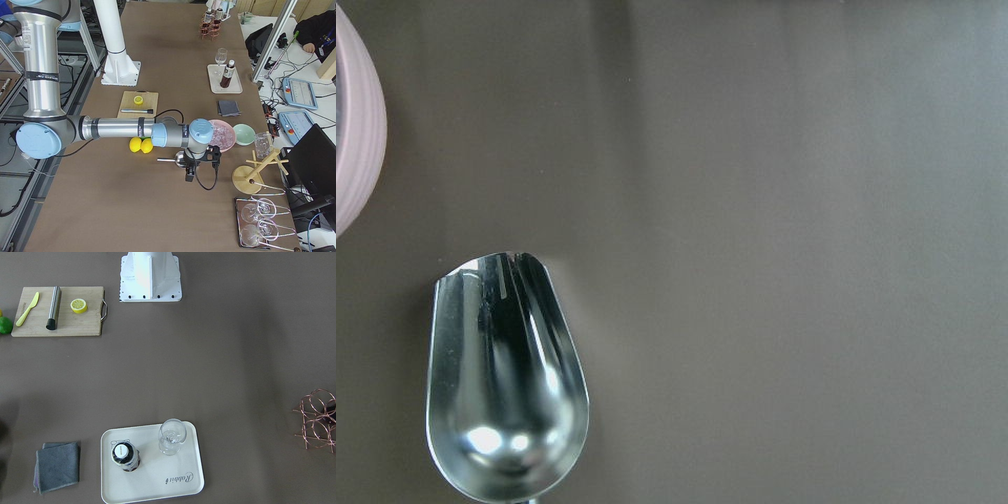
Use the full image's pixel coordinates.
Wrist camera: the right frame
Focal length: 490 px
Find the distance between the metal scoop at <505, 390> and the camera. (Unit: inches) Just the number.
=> 11.5
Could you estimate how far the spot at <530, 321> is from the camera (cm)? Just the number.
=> 29.9
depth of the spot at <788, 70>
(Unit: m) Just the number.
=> 0.317
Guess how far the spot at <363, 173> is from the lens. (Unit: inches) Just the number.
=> 9.7
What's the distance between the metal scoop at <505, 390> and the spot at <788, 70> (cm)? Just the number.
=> 26.9
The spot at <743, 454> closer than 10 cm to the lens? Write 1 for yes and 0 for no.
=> 0
